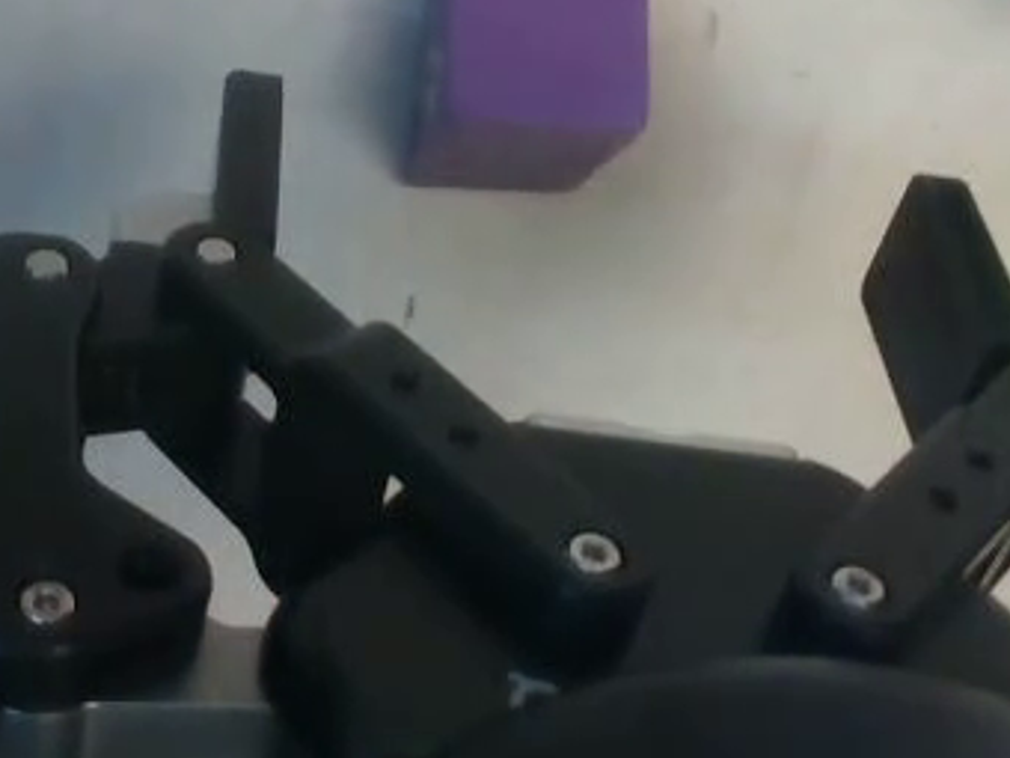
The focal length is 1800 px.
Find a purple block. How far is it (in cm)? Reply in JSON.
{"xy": [533, 102], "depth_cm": 24.9}
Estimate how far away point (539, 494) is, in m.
0.14
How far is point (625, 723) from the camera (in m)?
0.12
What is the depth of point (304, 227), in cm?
29.7
